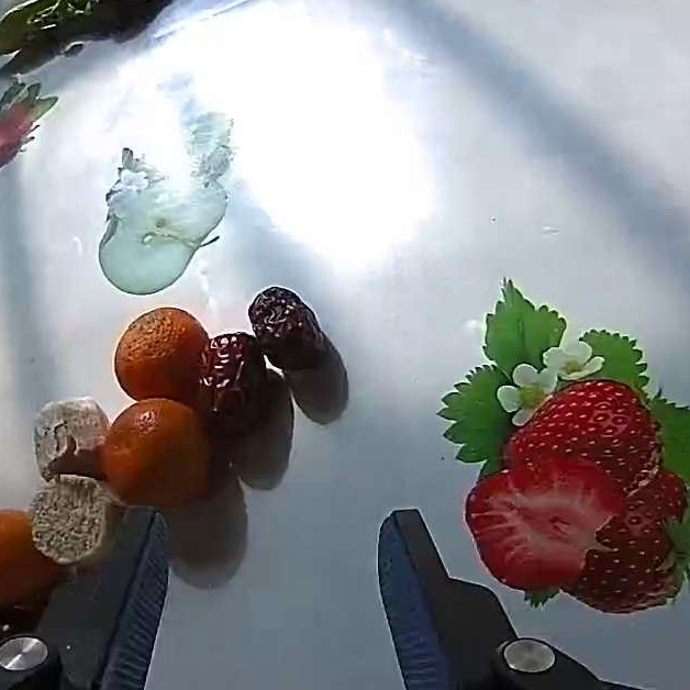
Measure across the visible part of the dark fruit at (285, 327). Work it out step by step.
Real size ≈ 2.7 cm
Opposite edges: (266, 289), (306, 368)
Apparent size = √((306 - 266)² + (368 - 289)²) = 89 px
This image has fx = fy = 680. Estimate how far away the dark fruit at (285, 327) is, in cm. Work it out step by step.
Distance from the camera = focal length · real size / apparent size = 680 · 2.7 / 89 = 20.6 cm
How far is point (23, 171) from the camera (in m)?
0.343
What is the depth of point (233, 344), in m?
0.202
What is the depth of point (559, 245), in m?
0.185
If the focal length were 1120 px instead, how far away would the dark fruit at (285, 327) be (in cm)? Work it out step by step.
Distance from the camera = focal length · real size / apparent size = 1120 · 2.7 / 89 = 34.0 cm
